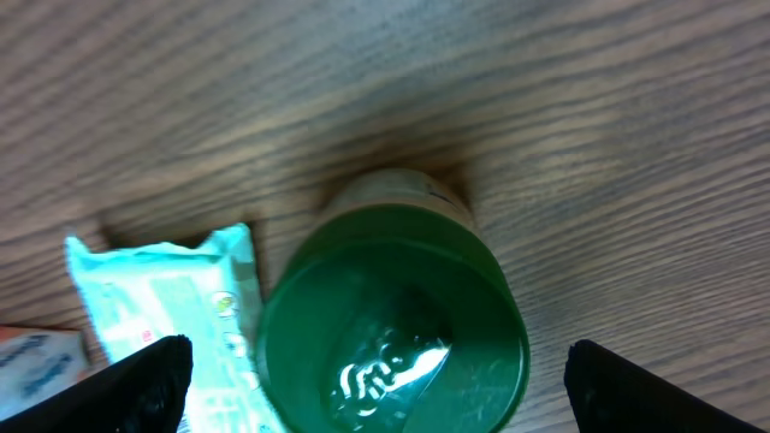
Along the camera's left-right direction, which way would the teal packet at (164, 289) have to move to get farther from the green lid: right or left?
left

If an ultrasonic sensor beside the lens pinged both, which echo would return first: the green lid or the teal packet at (164, 289)?
the green lid

To approach the teal packet at (164, 289) from the side away from the green lid, do I come in from the right or left, in the camera view?
left

Suppose a cable pulls the teal packet at (164, 289) and the green lid toward the lens at the same speed. Does the green lid arrive first?
yes

